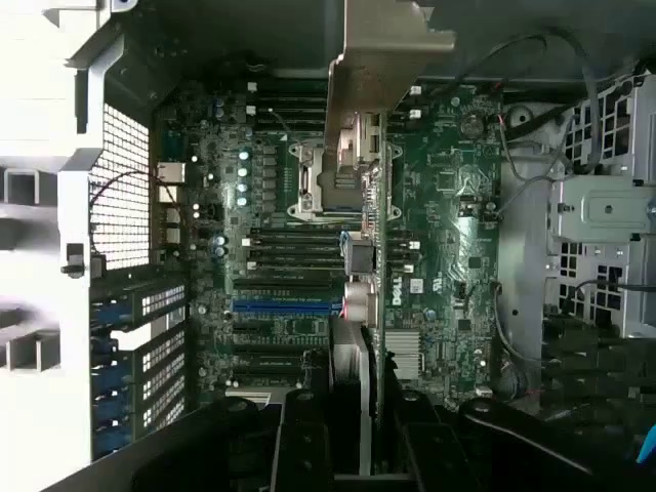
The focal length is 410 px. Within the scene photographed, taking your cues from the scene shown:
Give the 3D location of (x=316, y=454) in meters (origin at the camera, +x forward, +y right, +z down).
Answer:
(0.079, -0.002, 0.040)

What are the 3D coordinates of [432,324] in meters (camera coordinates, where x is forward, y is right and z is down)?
(0.370, 0.096, 0.067)

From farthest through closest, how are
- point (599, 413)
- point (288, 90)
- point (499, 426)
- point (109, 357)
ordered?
point (288, 90) → point (599, 413) → point (109, 357) → point (499, 426)

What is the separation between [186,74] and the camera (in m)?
0.351

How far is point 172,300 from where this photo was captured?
33.2 centimetres

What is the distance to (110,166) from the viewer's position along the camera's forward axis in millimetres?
269

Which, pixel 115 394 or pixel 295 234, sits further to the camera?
pixel 295 234

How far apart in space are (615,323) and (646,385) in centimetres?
4.8

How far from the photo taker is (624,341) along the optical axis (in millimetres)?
295

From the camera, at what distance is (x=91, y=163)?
223 millimetres

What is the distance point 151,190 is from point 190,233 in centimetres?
5.1

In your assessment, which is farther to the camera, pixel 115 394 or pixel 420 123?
pixel 420 123

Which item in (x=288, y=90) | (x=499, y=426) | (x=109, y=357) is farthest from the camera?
(x=288, y=90)

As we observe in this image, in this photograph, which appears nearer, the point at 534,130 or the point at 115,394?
the point at 115,394

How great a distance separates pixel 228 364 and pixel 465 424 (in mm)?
307

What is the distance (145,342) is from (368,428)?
21.9cm

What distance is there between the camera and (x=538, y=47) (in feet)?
0.959

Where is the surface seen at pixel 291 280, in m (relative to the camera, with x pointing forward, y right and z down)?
(0.367, -0.032, 0.027)

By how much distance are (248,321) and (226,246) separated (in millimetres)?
72

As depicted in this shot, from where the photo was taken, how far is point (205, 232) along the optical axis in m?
0.366

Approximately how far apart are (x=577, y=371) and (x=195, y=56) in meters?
0.386

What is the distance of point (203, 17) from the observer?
0.262 m

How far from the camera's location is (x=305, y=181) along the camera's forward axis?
0.361 metres
